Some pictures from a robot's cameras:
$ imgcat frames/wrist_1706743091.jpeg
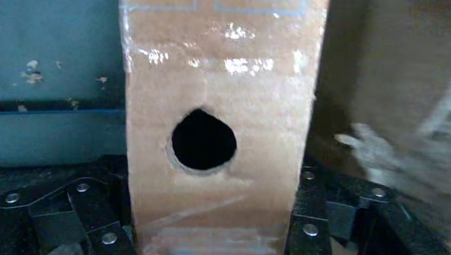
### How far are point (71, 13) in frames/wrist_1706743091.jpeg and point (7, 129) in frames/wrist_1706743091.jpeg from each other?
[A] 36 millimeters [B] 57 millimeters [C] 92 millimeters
C

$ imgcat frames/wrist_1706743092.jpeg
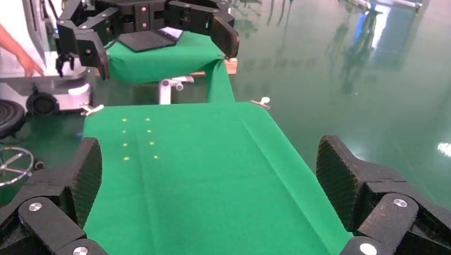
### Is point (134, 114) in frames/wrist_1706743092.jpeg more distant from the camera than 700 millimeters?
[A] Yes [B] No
A

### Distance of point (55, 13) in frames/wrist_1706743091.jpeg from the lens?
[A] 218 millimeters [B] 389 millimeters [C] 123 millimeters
A

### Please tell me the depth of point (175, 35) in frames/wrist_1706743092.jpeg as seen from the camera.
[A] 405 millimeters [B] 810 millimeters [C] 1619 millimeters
C

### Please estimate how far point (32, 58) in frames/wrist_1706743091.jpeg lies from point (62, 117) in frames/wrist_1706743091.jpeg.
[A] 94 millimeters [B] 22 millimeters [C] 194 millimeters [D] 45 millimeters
D

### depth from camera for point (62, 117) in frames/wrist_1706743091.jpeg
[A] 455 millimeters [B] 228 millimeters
B

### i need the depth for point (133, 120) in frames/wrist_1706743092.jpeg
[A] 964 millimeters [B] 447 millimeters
A

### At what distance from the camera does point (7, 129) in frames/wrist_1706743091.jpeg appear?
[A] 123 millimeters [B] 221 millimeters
B

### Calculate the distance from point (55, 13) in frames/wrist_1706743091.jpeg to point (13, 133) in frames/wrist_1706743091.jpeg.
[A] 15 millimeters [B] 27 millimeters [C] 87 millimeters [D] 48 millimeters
C

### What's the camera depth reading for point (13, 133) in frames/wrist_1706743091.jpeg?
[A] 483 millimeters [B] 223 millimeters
B

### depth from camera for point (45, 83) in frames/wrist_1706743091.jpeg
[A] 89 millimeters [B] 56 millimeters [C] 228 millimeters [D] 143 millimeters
C

